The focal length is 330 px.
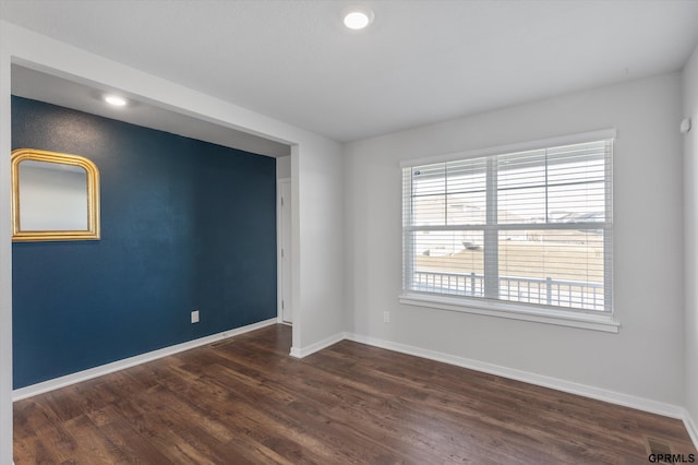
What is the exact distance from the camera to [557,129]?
9.18 ft

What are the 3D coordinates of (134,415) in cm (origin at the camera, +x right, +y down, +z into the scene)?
(-159, 135, 246)

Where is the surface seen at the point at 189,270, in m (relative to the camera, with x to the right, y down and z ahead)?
(-1.91, 0.45, 3.97)

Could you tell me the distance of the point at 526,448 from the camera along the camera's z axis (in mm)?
2061

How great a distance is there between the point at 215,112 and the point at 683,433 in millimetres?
4086

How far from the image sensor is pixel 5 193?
1.73 meters

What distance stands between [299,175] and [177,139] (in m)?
1.54

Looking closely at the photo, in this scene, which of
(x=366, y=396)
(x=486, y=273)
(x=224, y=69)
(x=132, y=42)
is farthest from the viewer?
(x=486, y=273)

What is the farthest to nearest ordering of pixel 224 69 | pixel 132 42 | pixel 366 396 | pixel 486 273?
1. pixel 486 273
2. pixel 366 396
3. pixel 224 69
4. pixel 132 42

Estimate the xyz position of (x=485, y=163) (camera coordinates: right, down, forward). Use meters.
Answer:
(1.32, -0.67, 3.20)

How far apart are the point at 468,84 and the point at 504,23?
2.48 ft

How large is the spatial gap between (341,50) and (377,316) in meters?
2.86

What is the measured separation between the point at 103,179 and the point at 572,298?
4427 mm

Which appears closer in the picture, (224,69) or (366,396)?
(224,69)

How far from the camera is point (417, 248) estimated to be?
369 centimetres

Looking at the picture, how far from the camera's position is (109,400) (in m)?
2.69

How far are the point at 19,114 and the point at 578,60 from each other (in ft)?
14.1

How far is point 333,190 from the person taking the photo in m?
4.12

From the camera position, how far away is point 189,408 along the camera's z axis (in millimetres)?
2553

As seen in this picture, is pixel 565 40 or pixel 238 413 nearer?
pixel 565 40

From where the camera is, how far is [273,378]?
10.1 ft

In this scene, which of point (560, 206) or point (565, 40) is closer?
point (565, 40)

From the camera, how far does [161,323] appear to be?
368cm
